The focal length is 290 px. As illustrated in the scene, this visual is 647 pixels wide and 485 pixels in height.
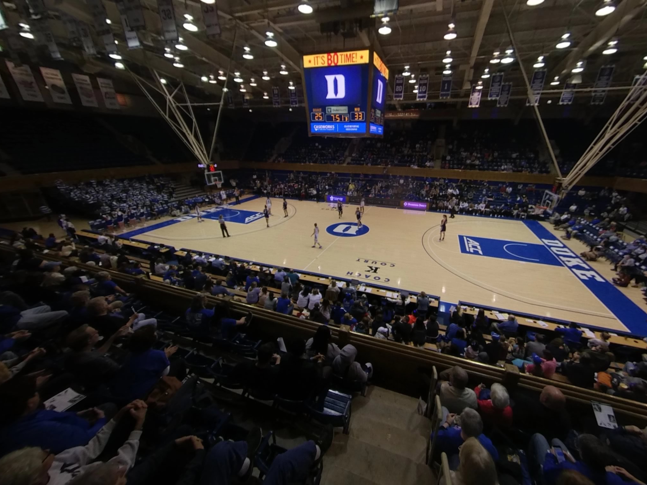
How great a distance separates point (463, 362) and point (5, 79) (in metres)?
35.9

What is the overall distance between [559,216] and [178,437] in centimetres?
2675

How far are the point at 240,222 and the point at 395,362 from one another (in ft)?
63.7

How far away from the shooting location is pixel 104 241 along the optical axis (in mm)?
15247

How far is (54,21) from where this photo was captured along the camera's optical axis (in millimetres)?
15894

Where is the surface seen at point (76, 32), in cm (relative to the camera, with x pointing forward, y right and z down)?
(1344, -1015, -888)

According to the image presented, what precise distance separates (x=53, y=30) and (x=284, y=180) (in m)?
21.2

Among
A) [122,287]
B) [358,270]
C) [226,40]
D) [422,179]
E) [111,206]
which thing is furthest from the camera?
[422,179]

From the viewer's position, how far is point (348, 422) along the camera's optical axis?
12.6 feet

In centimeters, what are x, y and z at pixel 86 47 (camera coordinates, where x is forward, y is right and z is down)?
(1398, -1016, -861)

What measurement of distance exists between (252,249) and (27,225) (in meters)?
15.5

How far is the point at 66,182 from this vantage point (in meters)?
23.7

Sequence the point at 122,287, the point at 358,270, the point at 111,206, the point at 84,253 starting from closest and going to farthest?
the point at 122,287 < the point at 84,253 < the point at 358,270 < the point at 111,206

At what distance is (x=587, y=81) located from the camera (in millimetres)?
19449

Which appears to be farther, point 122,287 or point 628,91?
point 628,91

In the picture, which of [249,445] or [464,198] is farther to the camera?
[464,198]

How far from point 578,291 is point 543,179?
17350mm

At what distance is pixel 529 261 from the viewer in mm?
13903

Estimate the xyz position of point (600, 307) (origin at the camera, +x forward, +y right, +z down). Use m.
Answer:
(9.82, 10.85, 2.54)

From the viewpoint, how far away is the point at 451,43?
15174 millimetres

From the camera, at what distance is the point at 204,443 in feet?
10.2

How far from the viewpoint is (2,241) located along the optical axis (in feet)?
41.2

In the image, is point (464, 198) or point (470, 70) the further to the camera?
point (464, 198)
